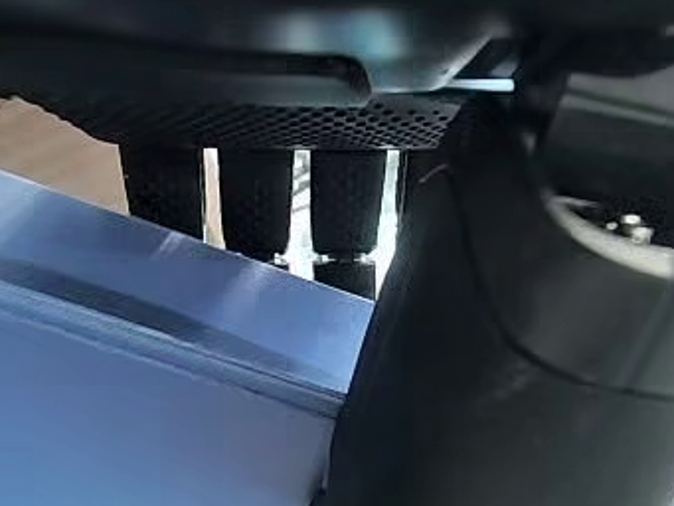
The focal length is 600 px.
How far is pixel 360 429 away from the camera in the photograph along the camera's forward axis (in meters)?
0.08

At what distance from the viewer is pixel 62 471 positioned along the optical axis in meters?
0.10

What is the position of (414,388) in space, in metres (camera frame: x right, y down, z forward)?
(0.009, 0.015, 0.068)

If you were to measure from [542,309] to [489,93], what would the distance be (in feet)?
0.08

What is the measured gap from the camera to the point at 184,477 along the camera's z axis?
0.10 metres

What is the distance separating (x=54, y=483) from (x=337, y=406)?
0.169ft

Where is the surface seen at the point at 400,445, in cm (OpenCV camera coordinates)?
(0.7, 2.3, 7.1)

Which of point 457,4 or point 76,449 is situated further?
point 76,449

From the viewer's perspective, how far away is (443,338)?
6.4 centimetres

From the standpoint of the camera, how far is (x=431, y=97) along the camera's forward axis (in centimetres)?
7.2

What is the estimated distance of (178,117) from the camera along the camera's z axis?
81mm

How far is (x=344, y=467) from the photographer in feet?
0.26

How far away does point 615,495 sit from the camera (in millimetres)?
65

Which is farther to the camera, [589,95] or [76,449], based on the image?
[76,449]

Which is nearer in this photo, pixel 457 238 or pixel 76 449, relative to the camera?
pixel 457 238

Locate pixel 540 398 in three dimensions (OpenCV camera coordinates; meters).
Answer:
(0.020, 0.015, 0.061)

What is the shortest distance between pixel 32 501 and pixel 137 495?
19 millimetres

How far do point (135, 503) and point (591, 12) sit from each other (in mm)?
99

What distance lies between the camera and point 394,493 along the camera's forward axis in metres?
0.07

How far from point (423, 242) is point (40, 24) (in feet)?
0.14
